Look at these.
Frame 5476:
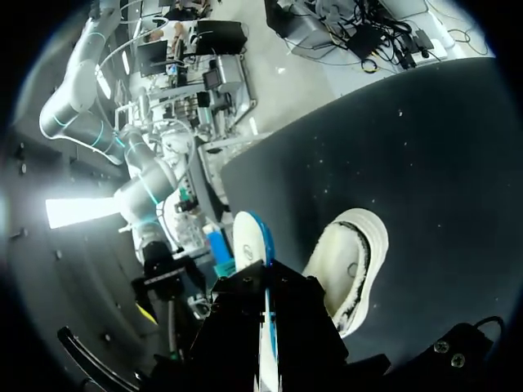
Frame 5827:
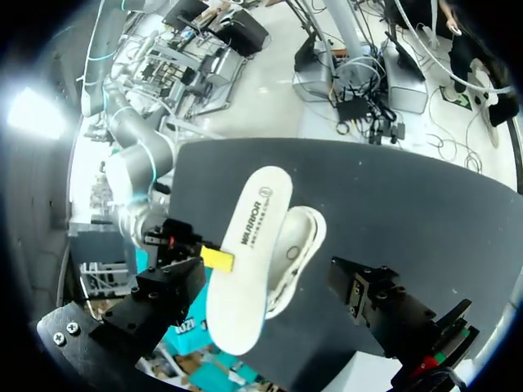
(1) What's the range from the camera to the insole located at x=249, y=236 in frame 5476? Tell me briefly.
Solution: Looks like 0.128 m.
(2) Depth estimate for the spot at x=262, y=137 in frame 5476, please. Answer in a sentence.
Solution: It's 1.470 m away.
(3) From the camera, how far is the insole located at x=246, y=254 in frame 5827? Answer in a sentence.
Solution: I'd estimate 0.187 m.
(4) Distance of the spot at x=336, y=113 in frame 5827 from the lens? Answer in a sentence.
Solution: It's about 0.904 m away.
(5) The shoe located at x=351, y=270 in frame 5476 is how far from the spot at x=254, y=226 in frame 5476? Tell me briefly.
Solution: Somewhere around 0.179 m.
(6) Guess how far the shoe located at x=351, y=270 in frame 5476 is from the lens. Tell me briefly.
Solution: About 0.211 m from the camera.
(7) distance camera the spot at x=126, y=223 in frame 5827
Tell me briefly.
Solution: Close to 0.248 m.
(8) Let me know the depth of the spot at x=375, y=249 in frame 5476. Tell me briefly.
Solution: Roughly 0.151 m from the viewpoint.
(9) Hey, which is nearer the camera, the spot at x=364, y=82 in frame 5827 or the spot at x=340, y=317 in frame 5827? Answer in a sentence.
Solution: Pretty sure it's the spot at x=340, y=317 in frame 5827.
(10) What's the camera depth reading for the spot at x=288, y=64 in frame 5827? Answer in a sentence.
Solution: It's roughly 1.212 m from the lens.
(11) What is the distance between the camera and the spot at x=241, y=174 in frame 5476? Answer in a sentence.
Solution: Its depth is about 0.502 m.
